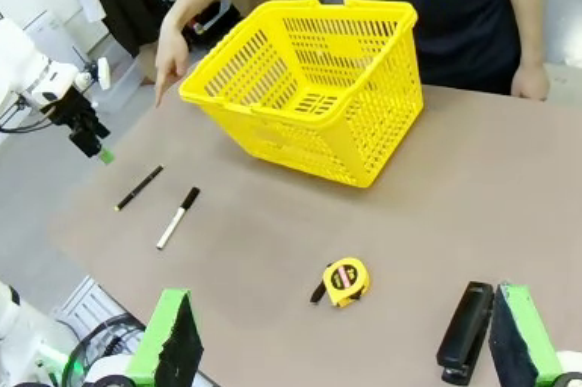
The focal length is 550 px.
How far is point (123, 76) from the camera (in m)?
3.40
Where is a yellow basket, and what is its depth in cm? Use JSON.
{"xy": [312, 83], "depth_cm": 106.0}
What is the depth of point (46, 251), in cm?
260.9
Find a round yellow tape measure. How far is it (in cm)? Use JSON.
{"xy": [345, 281], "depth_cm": 70.4}
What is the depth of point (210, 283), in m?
0.82
